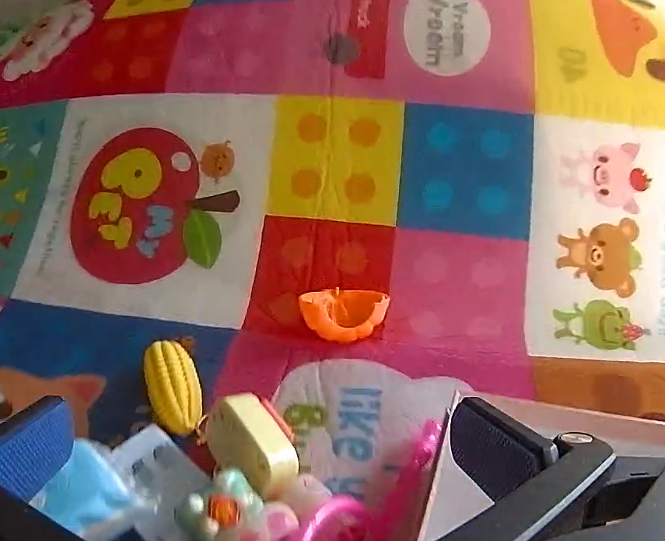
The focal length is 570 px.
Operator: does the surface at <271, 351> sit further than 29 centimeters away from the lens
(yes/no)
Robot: yes
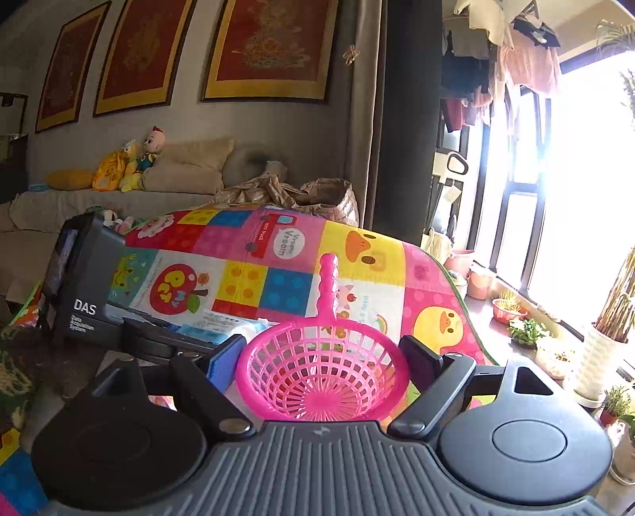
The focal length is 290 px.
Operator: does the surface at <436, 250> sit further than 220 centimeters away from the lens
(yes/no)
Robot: no
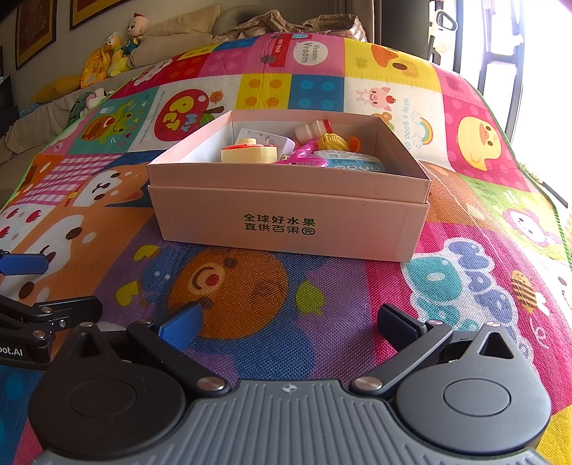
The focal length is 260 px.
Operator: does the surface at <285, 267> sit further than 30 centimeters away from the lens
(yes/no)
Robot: no
